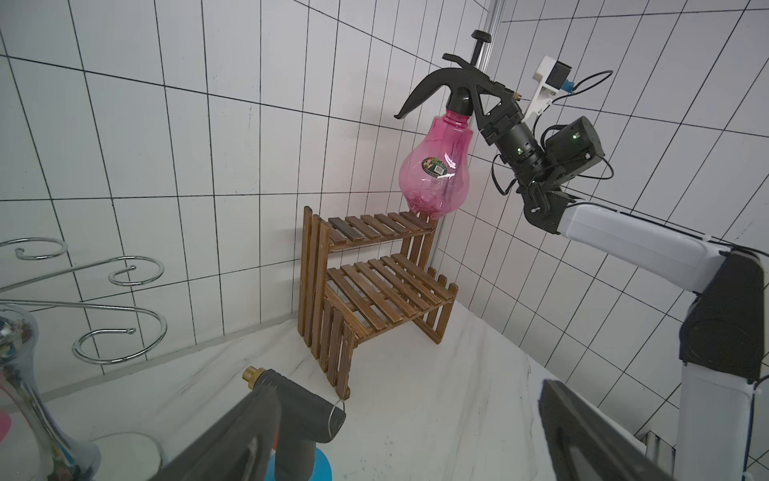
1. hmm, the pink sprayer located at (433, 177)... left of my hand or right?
Right.
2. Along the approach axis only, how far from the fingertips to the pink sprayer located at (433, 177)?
Approx. 0.426 m.
